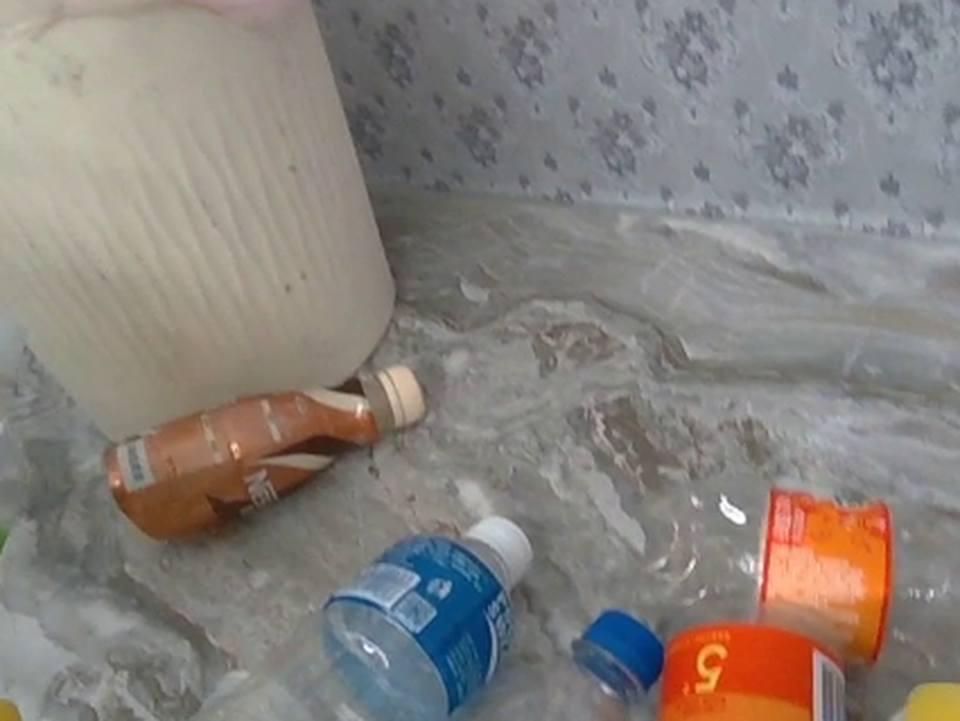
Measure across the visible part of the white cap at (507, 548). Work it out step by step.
Physical size: about 2.8 cm
Endpoints: (483, 519), (524, 570)
Size in the image = sqrt((524 - 483)^2 + (570 - 519)^2) = 65 px
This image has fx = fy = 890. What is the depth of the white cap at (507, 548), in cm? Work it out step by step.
Distance from the camera = focal length * physical size / size in the image = 890 * 2.8 / 65 = 38.3 cm
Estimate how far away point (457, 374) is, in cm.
51.6
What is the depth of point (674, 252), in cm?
54.7
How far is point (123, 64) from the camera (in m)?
0.353
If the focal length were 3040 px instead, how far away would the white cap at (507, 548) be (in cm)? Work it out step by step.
Distance from the camera = focal length * physical size / size in the image = 3040 * 2.8 / 65 = 131.0 cm
